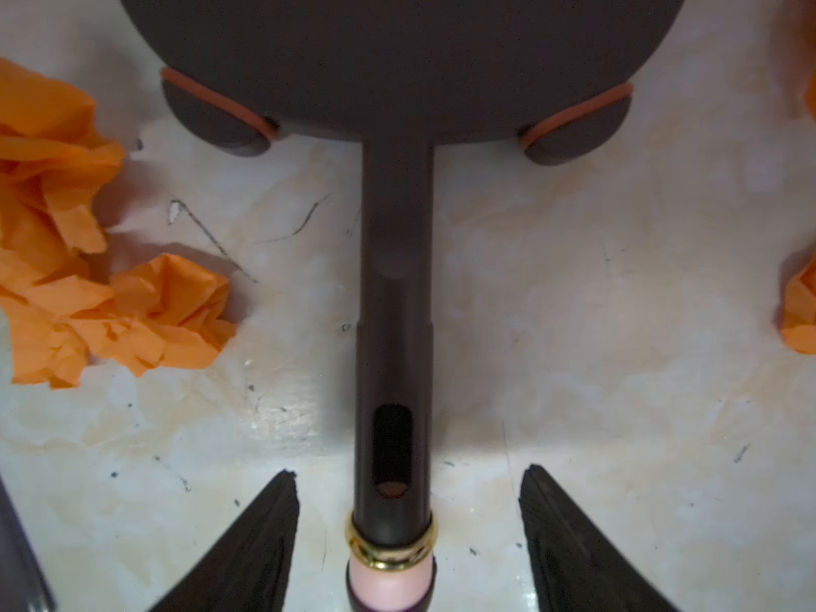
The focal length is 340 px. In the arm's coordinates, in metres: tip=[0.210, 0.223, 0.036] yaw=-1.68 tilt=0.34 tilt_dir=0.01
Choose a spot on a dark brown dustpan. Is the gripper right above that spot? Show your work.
Dark brown dustpan: at (400, 75)
Where the gripper would land: (404, 476)
Error right in the picture ≈ -0.001 m
Error up in the picture ≈ 0.100 m
Picture right, in the arm's axes = (cos(yaw), sin(yaw)) = (cos(-1.68), sin(-1.68)) = (-0.109, -0.994)
Picture up, in the arm's axes = (-sin(yaw), cos(yaw)) = (0.994, -0.109)
Move = error right × picture right + error up × picture up = -0.001 × (-0.109, -0.994) + 0.100 × (0.994, -0.109) = (0.100, -0.010) m
New position = tip + move = (0.210, 0.223) + (0.100, -0.010) = (0.310, 0.213) m
Distance to move = √(0.100² + (-0.010)²) = 0.100 m
Lined up (within 0.02 m)? 0.100 ≥ 0.02, so no
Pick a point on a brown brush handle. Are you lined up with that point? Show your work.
Brown brush handle: at (393, 422)
Where the gripper would land: (404, 476)
Error right in the picture ≈ -0.004 m
Error up in the picture ≈ 0.015 m
Picture right, in the arm's axes = (cos(yaw), sin(yaw)) = (cos(-1.68), sin(-1.68)) = (-0.109, -0.994)
Picture up, in the arm's axes = (-sin(yaw), cos(yaw)) = (0.994, -0.109)
Move = error right × picture right + error up × picture up = -0.004 × (-0.109, -0.994) + 0.015 × (0.994, -0.109) = (0.015, 0.002) m
New position = tip + move = (0.210, 0.223) + (0.015, 0.002) = (0.225, 0.225) m
Distance to move = √(0.015² + 0.002²) = 0.015 m
Lined up (within 0.02 m)? 0.015 < 0.02, so yes
